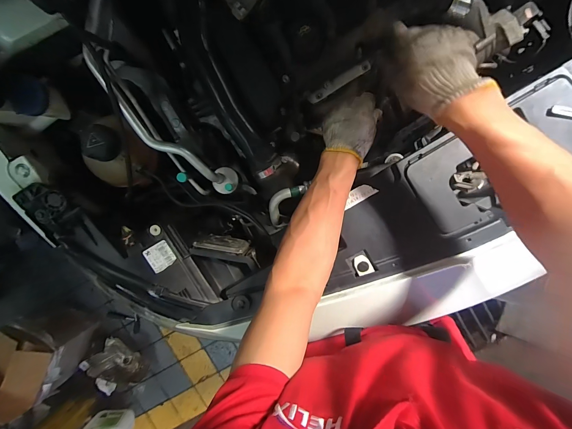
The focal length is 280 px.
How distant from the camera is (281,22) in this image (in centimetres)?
44.9

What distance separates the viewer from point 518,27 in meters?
0.47

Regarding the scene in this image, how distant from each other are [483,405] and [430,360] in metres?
0.09

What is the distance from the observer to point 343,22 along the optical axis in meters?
0.49

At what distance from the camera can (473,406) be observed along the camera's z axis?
248 mm

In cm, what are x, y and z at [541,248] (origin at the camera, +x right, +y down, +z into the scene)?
(29.5, 3.9, 32.4)

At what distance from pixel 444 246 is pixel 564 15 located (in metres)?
0.43

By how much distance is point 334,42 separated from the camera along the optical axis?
0.50m

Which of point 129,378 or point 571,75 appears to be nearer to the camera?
point 571,75

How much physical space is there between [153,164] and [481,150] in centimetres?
54.6

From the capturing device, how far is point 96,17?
17.15 inches

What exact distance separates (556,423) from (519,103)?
466 mm

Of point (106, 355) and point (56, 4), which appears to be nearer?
point (56, 4)

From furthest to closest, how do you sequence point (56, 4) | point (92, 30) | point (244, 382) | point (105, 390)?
point (105, 390) → point (92, 30) → point (56, 4) → point (244, 382)

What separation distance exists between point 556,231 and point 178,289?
53.3 centimetres

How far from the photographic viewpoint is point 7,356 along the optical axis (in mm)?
936

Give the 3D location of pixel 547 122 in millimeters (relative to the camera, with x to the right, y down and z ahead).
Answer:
(431, -151, 464)

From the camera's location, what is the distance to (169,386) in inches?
50.58

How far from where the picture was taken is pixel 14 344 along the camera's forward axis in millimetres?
966

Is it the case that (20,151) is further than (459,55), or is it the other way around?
(20,151)

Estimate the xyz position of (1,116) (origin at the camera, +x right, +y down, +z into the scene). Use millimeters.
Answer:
(-433, -150, 428)

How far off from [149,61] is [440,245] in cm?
67.6

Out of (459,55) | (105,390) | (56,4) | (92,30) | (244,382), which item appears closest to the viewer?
(244,382)
